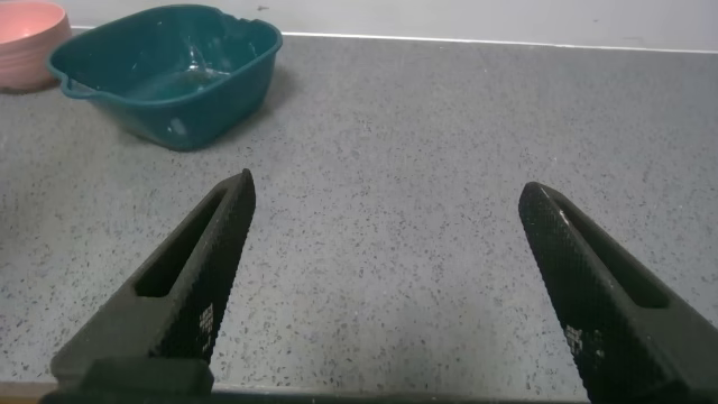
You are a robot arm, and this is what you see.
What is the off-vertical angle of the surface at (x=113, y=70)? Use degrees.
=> ~13 degrees
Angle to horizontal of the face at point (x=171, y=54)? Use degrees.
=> ~74 degrees
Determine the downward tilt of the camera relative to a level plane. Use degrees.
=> ~47 degrees
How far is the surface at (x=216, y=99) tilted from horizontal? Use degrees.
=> ~72 degrees
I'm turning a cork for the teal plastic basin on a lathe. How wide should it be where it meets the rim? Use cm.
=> ~20.3 cm
